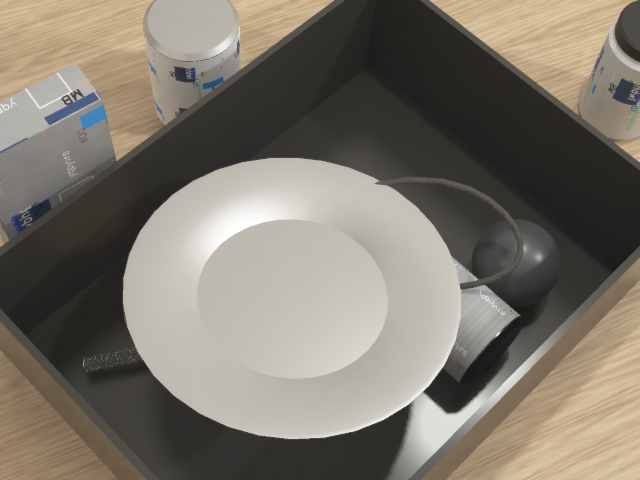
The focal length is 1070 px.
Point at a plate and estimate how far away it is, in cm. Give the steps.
Position in the image: (292, 298)
Edge pixels: (123, 298), (460, 298)
Apparent size = 460 - 123 = 337 px
Real size ≈ 22.6 cm
Depth = focal length × real size / apparent size = 1070 × 22.6 / 337 = 71.8 cm
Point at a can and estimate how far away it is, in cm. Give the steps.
Position in the image: (189, 51)
Edge pixels: (148, 62), (240, 59)
Apparent size = √((240 - 148)² + (62 - 59)²) = 92 px
Real size ≈ 7.2 cm
Depth = focal length × real size / apparent size = 1070 × 7.2 / 92 = 83.7 cm
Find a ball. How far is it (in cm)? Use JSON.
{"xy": [530, 267], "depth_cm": 77.8}
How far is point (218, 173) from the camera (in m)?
0.772
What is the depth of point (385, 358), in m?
0.697
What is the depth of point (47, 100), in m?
0.691
